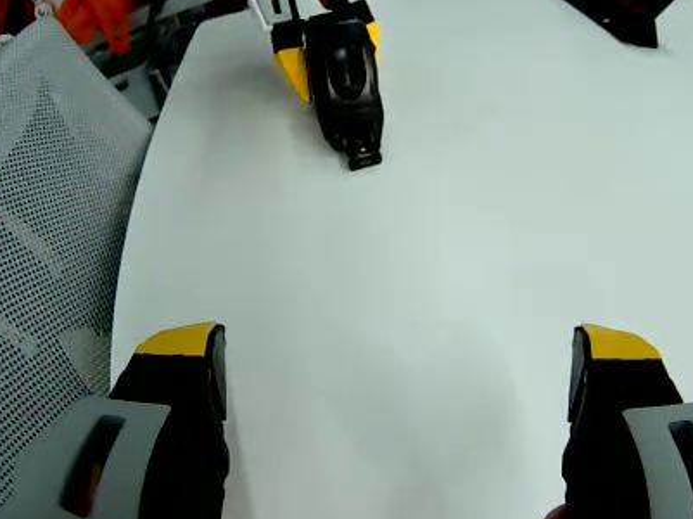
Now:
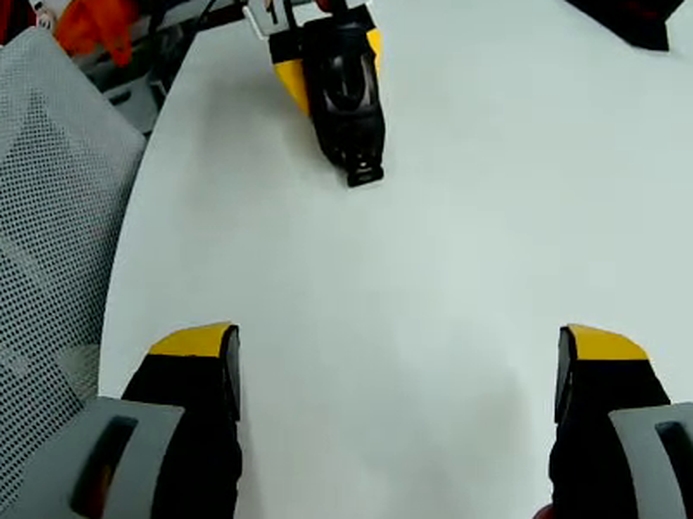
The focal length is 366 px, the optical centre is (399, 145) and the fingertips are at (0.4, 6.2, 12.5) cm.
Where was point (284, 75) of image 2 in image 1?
[286, 63]
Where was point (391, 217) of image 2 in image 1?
[389, 204]
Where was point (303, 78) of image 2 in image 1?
[304, 66]
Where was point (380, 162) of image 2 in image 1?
[379, 148]
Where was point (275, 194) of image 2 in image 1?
[276, 180]
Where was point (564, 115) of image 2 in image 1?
[554, 107]
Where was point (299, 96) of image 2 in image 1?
[300, 83]
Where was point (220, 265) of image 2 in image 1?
[225, 247]
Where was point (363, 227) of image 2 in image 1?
[361, 214]
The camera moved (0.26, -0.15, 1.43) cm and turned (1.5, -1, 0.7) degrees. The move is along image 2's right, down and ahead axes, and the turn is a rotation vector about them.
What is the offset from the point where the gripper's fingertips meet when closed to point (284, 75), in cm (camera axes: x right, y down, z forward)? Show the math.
In image 1: (286, 63)
Lens distortion: small
Without the rotation = (286, 63) rotated by (-1.5, 1, -0.7) degrees = (293, 75)
Shift in x = 293 − 284 = 9 px, too small to triangulate
Depth ≈ 25.9 cm
Right of the camera ≈ -8.6 cm
Down from the camera ≈ -5.2 cm
From the fingertips = (right, down, depth) − fingertips = (-8.6, -5.2, 25.9) − (0.4, 6.2, 12.5) = (-9.0, -11.4, 13.4) cm
Would closing now pinch that exact spot? no
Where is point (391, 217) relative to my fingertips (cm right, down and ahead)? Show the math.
In image 1: (389, 204)
Lens distortion: small
Without the rotation = (389, 204) rotated by (-1.5, 1, -0.7) degrees = (396, 214)
Shift in x = 396 − 391 = 5 px, too small to triangulate
Depth ≈ 21.4 cm
Right of the camera = (x − centre x) × depth ÷ focal length = (391 − 399) × 21.4 ÷ 366 = -0.5 cm
Down from the camera = (y − centre y) × depth ÷ focal length = (217 − 145) × 21.4 ÷ 366 = 4.2 cm
From the fingertips = (right, down, depth) − fingertips = (-0.5, 4.2, 21.4) − (0.4, 6.2, 12.5) = (-0.9, -2.0, 8.9) cm
Would closing now pinch that exact spot? no
